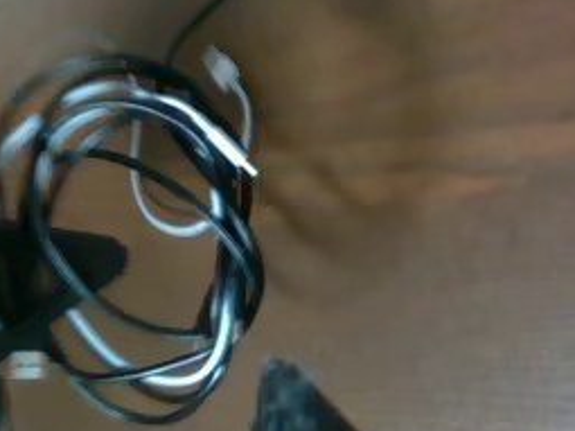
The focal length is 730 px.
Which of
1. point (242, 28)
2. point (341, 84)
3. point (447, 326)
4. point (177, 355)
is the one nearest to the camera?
point (447, 326)

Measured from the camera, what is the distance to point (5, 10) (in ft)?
1.874

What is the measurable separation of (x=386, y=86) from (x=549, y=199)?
0.086m

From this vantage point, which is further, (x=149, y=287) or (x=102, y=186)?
(x=102, y=186)

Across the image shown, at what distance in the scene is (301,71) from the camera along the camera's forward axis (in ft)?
1.260

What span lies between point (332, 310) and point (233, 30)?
0.536 ft

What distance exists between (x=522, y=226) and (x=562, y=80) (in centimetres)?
5.9

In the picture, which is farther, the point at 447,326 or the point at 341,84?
the point at 341,84

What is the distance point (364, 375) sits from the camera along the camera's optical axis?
0.362 meters

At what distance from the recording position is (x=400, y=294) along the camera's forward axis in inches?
13.80

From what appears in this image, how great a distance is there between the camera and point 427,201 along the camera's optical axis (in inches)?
13.50

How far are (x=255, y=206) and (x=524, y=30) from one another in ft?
0.512

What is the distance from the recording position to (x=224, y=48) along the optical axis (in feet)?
1.372

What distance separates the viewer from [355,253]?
365 millimetres

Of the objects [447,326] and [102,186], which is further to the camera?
[102,186]

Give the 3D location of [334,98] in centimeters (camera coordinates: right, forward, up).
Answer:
(2.1, 37.1, 5.8)

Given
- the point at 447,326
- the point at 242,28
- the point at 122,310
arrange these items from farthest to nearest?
the point at 122,310 → the point at 242,28 → the point at 447,326

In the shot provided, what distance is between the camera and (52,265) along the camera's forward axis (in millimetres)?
298

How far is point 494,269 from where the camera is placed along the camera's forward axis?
325mm

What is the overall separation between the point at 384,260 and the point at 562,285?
7.5cm

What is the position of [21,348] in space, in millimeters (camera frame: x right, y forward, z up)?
(-109, 290, -56)

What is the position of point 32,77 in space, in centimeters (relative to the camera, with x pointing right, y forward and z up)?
(-19.8, 54.4, 10.8)

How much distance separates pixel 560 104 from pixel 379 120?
0.077 meters
